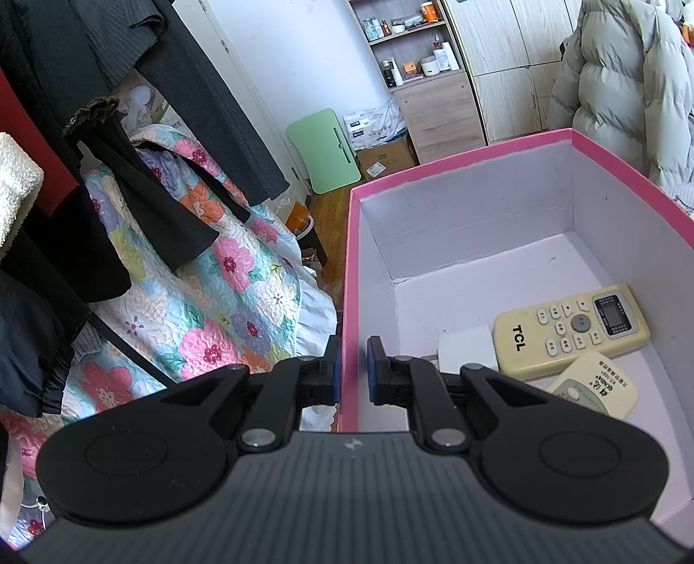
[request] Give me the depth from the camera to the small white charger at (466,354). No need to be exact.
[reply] 21 cm
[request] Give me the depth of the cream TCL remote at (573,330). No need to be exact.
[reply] 19 cm
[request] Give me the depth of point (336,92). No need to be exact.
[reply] 194 cm
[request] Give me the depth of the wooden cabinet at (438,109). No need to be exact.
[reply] 166 cm
